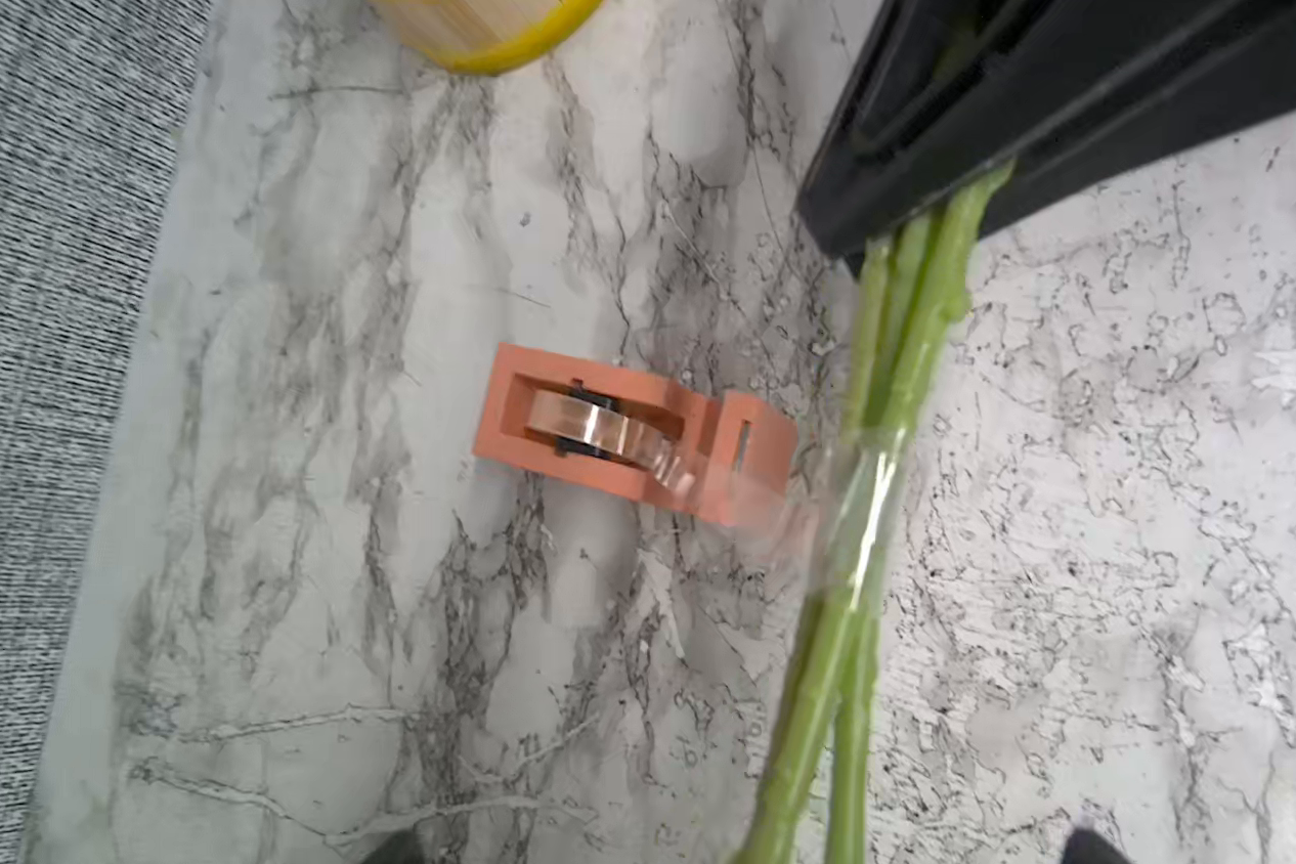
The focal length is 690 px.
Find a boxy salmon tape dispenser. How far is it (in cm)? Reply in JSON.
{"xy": [507, 419], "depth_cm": 26.2}
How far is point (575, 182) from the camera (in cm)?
32.7
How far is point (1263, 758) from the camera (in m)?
0.220
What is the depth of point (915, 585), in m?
0.259
